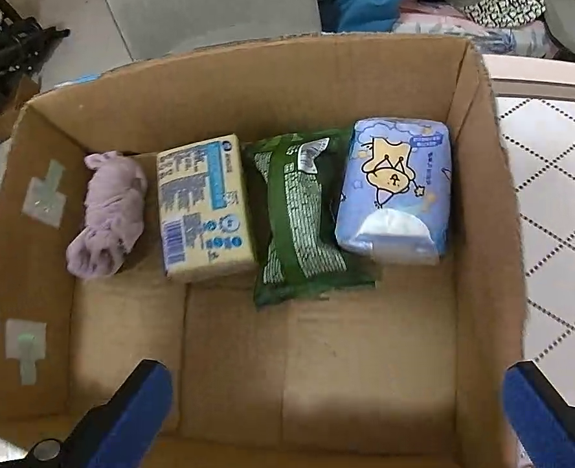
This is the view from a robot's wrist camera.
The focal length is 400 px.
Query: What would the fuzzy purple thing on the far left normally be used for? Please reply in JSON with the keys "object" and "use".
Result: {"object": "fuzzy purple plush toy", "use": "playing with or cuddling"}
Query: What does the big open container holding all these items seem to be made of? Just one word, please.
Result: Cardboard
Query: Give me the range from the camera to the cardboard box at pixel x=491, y=225.
Result: 17.9 centimeters
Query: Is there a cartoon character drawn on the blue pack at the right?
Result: Yes, a cartoon character is drawn on the front of the blue pack.
